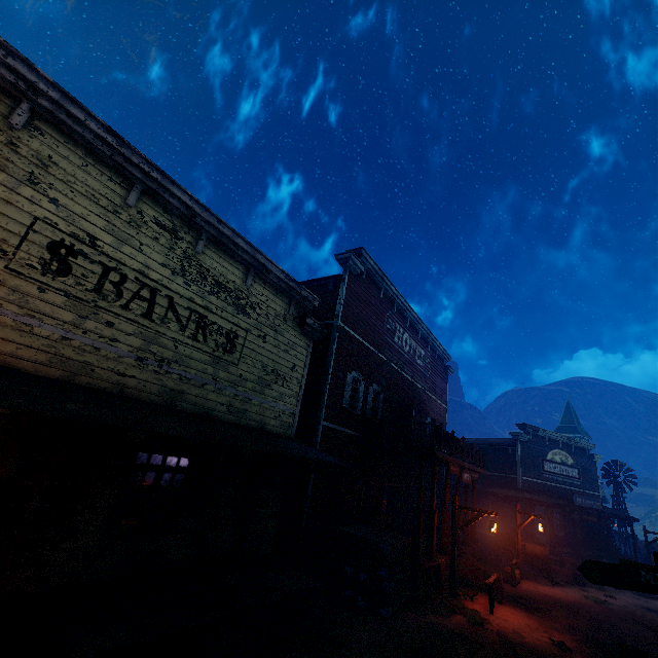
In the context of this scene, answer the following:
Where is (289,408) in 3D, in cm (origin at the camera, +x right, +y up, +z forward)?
(-125, -252, 1042)

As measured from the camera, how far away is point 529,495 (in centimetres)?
2195

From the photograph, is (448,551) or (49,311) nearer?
(49,311)

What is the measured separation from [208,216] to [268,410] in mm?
5558

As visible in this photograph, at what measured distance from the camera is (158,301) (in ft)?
23.7

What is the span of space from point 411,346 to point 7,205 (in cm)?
1817

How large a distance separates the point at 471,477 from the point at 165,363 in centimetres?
1555

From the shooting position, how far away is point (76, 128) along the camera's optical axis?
19.7 ft

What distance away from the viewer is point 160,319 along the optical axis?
23.8 ft

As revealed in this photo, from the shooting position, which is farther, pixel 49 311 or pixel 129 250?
pixel 129 250

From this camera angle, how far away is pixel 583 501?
75.9 ft

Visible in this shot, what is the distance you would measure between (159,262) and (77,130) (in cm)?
266

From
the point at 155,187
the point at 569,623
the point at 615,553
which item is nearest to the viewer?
the point at 155,187

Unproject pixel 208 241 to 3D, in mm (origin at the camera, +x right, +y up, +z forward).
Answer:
(-3090, 2248, 8414)

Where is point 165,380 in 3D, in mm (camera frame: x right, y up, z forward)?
(-3594, -1138, 7211)

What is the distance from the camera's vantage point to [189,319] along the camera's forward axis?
782cm

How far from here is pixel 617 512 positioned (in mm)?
25062

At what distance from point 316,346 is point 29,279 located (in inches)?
364

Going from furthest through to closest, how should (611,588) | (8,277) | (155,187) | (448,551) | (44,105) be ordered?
(611,588)
(448,551)
(155,187)
(44,105)
(8,277)

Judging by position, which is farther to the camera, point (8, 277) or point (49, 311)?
point (49, 311)

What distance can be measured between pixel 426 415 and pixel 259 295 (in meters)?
15.7

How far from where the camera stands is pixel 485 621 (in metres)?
10.3

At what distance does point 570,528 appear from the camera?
24672 millimetres
